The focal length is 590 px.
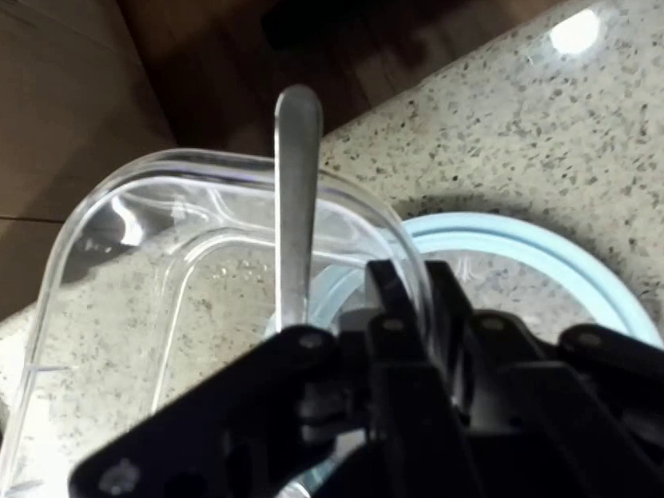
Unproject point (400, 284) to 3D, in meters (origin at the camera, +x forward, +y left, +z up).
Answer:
(0.154, -0.018, -0.009)

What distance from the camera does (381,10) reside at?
1189mm

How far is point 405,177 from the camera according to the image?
31.0 centimetres

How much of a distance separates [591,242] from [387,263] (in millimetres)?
160

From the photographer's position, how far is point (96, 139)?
93.5 cm

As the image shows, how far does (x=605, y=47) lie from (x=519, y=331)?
21.1cm

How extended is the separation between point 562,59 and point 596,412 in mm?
237

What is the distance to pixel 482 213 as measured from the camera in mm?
288

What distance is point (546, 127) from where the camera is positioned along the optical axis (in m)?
0.290

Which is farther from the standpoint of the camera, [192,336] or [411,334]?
[192,336]

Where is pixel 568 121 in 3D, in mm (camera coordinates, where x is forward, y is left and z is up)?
(287, -114, 62)

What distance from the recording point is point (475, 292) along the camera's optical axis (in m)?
0.298

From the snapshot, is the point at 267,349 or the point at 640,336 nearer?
the point at 267,349

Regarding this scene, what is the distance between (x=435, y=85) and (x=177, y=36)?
1150 millimetres

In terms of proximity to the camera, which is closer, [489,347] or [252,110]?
[489,347]

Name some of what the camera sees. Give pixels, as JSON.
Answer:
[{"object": "flat metal handle", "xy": [297, 206]}, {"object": "clear bowl", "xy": [177, 294]}]

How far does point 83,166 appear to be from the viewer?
87.1 cm

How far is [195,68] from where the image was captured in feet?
4.250
